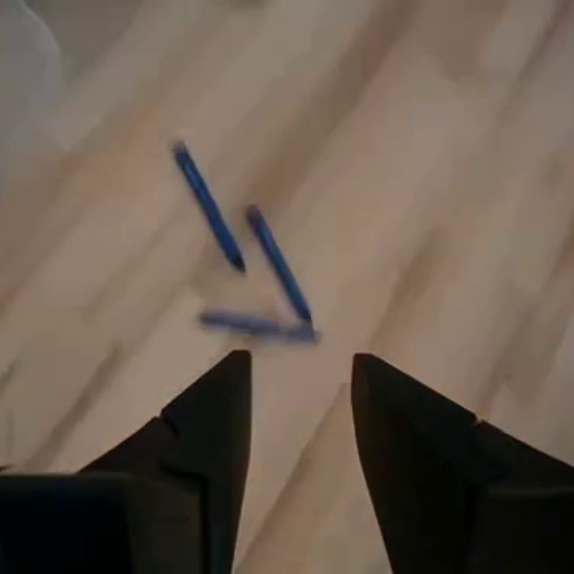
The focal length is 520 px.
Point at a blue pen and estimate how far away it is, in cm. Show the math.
Pixel: (222, 233)
Endpoints: (175, 142), (242, 271)
Span in the image = sqrt((242 - 175)^2 + (271 - 142)^2) = 145 px
Physical span: about 8.8 cm
Distance from the camera = focal length * physical span / span in the image = 520 * 8.8 / 145 = 31.6 cm
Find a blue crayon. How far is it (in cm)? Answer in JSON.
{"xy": [251, 326], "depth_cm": 33.3}
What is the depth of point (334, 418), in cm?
36.4
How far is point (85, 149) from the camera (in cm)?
28.7
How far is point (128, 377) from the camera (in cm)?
29.7
